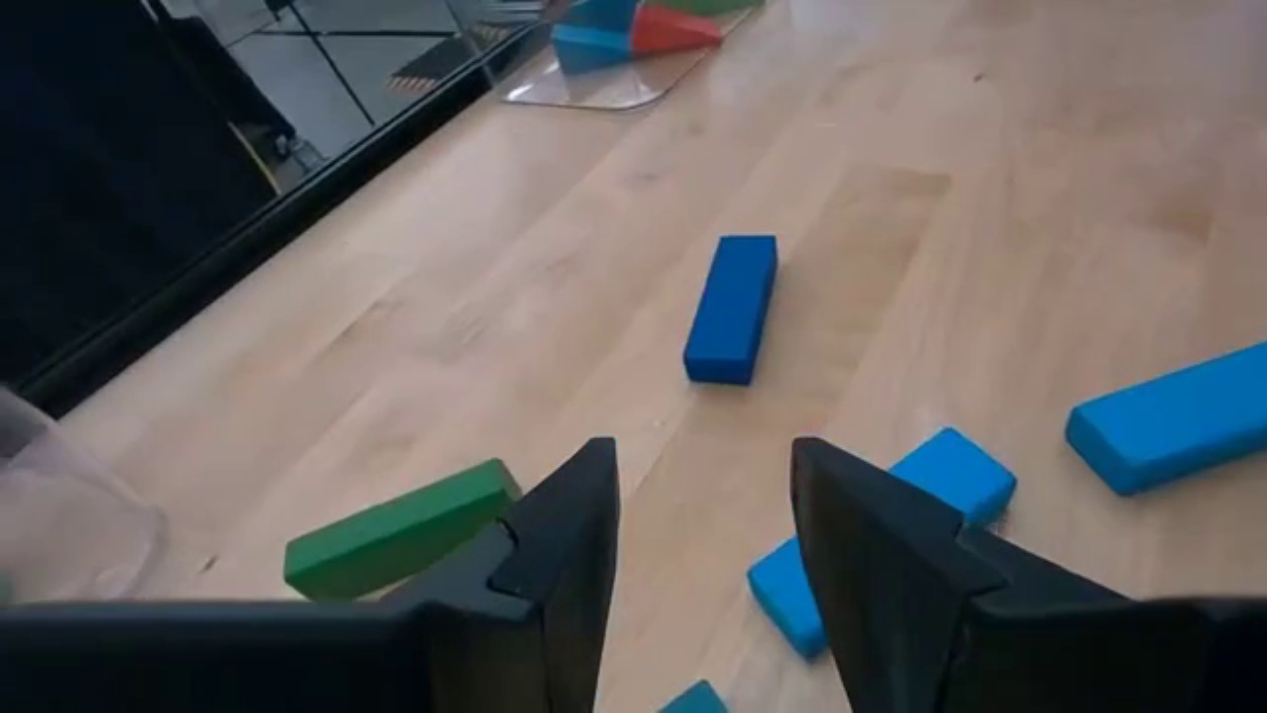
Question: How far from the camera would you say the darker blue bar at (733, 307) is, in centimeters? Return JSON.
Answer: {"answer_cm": 24.7}

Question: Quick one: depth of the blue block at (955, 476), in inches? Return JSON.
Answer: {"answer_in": 7.1}

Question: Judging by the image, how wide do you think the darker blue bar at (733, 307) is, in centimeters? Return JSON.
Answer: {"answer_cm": 2.7}

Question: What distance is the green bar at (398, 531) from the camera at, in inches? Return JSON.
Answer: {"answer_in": 7.9}

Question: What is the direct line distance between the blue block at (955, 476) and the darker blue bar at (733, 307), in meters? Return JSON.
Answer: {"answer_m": 0.100}

